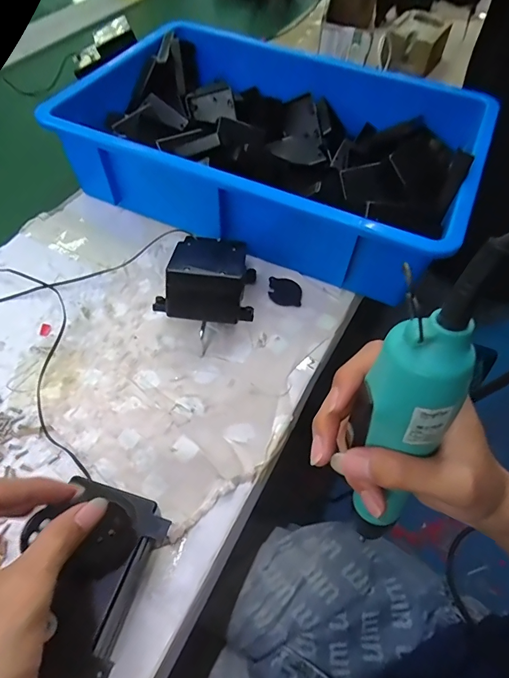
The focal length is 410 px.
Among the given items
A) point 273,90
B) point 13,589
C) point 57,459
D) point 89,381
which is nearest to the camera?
point 13,589

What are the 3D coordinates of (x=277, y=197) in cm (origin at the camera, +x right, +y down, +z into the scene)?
(1.9, -11.9, 34.6)

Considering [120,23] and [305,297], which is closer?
[305,297]

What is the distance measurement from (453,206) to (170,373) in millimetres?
286

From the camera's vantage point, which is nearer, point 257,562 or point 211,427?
point 211,427

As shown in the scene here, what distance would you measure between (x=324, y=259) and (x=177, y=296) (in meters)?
0.143

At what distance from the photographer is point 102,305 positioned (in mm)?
389

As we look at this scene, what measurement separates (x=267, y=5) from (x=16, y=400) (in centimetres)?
99.7

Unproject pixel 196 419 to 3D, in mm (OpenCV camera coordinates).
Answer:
(-46, 63, 321)

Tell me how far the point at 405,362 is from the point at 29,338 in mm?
330

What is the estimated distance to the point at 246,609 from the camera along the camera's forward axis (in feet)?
1.208

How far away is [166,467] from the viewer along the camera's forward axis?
0.977 feet

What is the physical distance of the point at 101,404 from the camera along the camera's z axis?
0.326 metres

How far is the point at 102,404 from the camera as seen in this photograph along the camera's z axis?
326 millimetres

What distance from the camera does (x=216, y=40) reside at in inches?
21.54

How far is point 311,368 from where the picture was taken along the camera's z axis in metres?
0.360

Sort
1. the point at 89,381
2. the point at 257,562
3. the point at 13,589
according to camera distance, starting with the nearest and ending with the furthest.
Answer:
the point at 13,589 → the point at 89,381 → the point at 257,562

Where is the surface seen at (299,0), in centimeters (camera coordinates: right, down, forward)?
(10.6, -79.4, 97.7)

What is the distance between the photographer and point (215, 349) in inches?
14.43

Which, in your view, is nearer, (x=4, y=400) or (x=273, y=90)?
(x=4, y=400)

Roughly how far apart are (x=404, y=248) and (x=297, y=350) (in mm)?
122

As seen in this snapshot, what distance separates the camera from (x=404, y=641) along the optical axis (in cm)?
35.3

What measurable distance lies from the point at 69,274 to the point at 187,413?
0.201 metres
